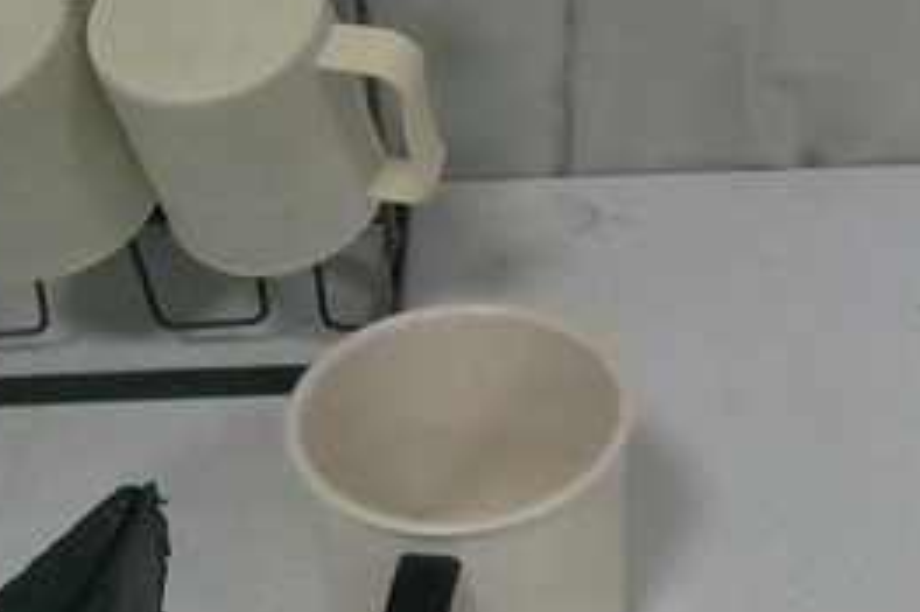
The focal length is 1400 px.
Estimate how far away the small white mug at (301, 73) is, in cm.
44.0
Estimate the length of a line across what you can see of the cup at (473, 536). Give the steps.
Real size: about 8.0 cm
Endpoints: (325, 573), (621, 501)
Size in the image = sqrt((621 - 325)^2 + (573 - 501)^2) = 305 px
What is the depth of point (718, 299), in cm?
55.8
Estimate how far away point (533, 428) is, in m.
0.430
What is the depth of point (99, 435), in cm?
49.9
